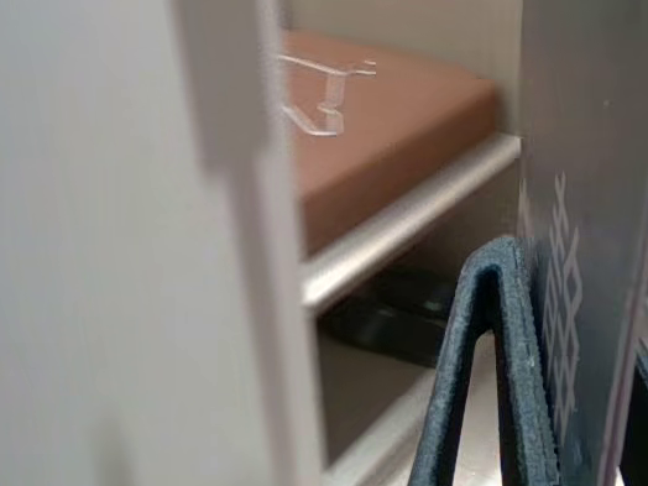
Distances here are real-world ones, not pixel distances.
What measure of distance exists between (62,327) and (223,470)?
0.25 metres

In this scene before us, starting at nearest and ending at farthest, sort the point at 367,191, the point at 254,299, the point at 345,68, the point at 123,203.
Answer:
the point at 123,203 → the point at 254,299 → the point at 367,191 → the point at 345,68

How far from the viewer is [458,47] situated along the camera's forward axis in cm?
130.1

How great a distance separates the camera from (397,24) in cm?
136.0

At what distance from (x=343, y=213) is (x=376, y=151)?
101 millimetres

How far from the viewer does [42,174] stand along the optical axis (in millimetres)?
506

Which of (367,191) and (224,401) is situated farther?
(367,191)

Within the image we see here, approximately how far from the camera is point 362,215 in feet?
3.49

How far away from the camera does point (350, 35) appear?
1.43 m

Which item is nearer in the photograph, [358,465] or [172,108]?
[172,108]

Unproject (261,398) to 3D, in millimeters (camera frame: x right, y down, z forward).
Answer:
(-54, 143, 753)

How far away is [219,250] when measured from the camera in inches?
25.46

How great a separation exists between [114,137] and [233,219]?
13.3 centimetres

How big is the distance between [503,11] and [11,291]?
0.91m

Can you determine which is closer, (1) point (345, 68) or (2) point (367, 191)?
(2) point (367, 191)

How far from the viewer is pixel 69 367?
0.56 metres

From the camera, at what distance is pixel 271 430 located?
77.8 cm

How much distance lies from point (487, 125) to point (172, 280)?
78.4 cm

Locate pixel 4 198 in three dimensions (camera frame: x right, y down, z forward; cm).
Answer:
(-17.6, -2.4, 49.2)

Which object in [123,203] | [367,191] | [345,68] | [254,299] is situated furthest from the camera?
[345,68]

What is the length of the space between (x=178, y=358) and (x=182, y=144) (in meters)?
0.17

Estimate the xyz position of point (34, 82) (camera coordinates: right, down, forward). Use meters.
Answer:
(-0.156, -0.087, 0.484)

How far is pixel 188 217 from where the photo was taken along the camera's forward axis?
23.92 inches
